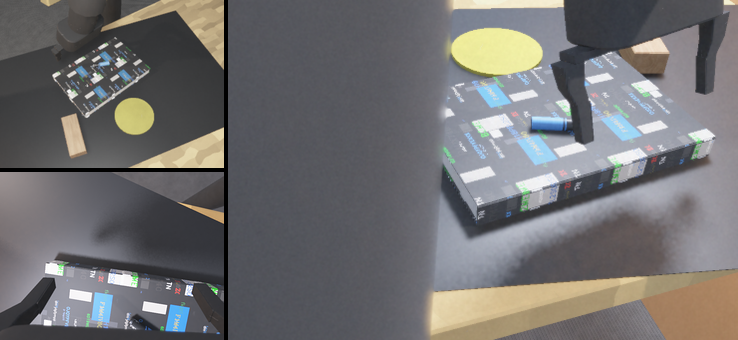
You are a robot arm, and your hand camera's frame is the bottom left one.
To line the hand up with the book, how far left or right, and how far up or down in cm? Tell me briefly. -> Shift 0.2 centimeters to the right and 4.3 centimeters down.
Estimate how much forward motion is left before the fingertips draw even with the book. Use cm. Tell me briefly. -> Estimated 3.4 centimeters.
